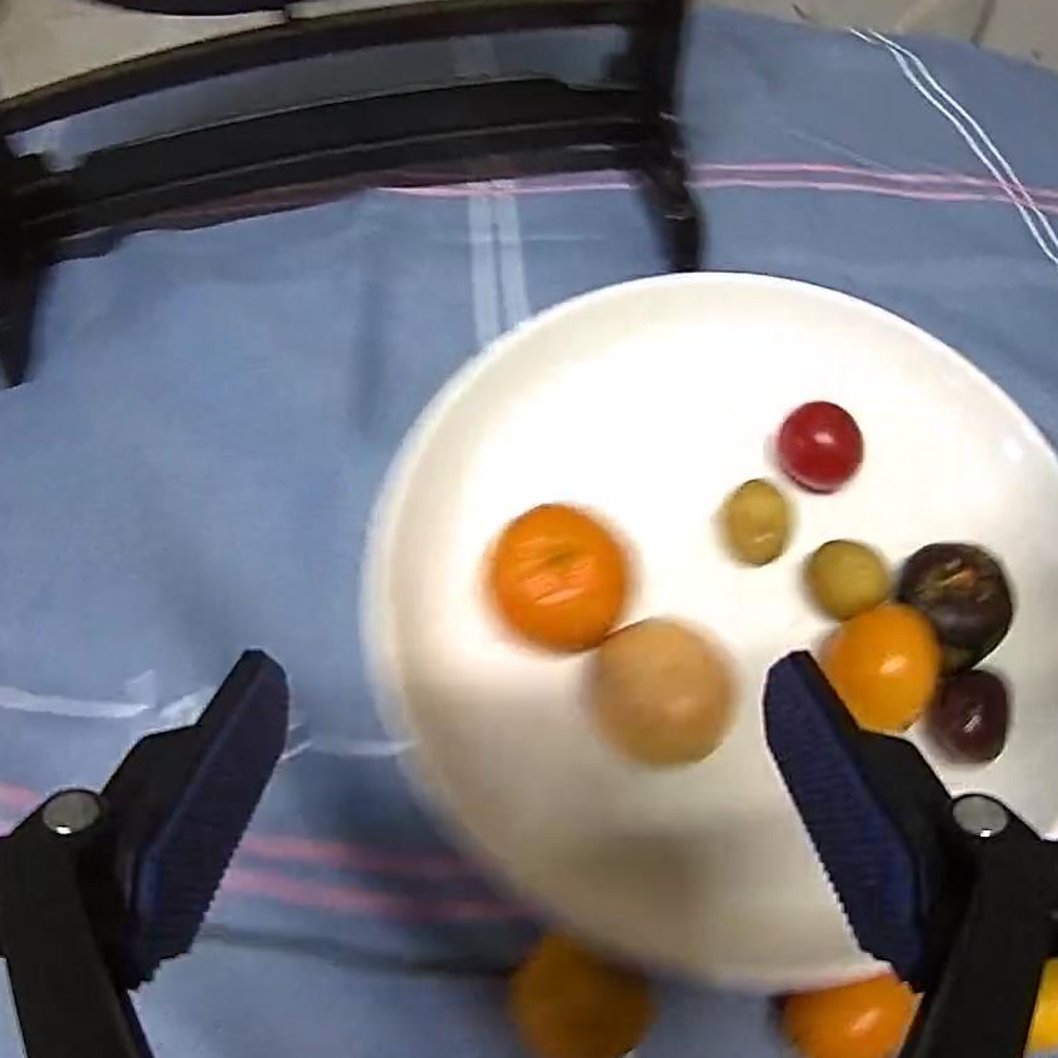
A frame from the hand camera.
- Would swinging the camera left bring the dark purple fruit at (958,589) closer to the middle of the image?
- No.
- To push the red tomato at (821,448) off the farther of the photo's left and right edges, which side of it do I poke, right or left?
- Right.
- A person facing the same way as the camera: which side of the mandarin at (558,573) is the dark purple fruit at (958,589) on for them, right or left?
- Right.
